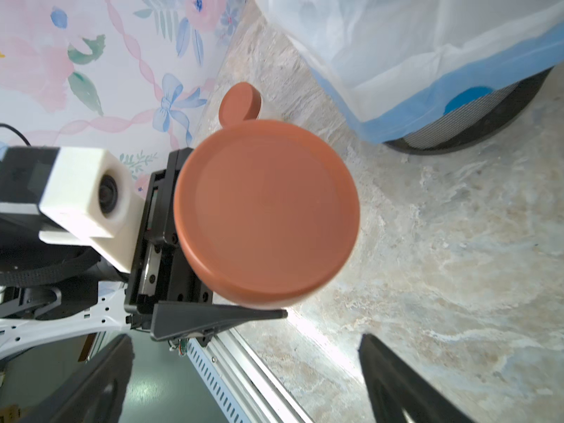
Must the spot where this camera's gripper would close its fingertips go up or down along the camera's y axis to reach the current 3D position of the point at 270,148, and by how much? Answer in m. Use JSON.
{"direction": "up", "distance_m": 0.077}

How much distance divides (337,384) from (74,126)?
0.69 metres

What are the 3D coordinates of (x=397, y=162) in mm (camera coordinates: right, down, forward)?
(165, -67, 374)

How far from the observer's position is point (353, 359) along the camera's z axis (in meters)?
0.35

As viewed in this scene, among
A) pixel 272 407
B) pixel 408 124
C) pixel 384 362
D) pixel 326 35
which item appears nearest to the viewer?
pixel 384 362

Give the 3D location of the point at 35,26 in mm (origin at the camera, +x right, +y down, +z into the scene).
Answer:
(-461, -325, 382)

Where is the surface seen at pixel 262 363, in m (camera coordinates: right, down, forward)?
(-0.037, 0.248, 0.414)

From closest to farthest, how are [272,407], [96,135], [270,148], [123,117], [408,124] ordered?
1. [270,148]
2. [408,124]
3. [272,407]
4. [96,135]
5. [123,117]

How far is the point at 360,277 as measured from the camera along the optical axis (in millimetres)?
367

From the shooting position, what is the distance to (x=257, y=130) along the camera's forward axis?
4.21 inches

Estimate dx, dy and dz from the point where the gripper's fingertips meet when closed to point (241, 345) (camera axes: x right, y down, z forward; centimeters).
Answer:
(-6.6, 18.5, 34.6)

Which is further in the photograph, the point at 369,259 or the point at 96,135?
the point at 96,135

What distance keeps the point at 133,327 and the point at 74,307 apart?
9.6cm

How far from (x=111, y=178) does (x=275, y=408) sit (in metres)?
0.42

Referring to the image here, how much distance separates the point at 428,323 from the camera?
0.32 m

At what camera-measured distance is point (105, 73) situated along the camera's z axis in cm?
49.1

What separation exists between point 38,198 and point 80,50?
575 mm

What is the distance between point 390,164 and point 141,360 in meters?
0.70

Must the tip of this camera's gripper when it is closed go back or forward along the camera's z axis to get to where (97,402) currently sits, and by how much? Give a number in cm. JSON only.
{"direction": "back", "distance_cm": 2.8}

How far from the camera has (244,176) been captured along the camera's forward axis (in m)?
0.10

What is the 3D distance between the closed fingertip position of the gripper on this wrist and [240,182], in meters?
0.06

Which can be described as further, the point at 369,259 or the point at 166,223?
the point at 369,259

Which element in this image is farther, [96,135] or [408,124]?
[96,135]

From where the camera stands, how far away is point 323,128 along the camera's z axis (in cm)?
44.7

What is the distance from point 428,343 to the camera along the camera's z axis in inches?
12.46

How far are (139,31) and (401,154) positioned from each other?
2.028ft

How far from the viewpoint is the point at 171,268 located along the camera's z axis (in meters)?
0.16
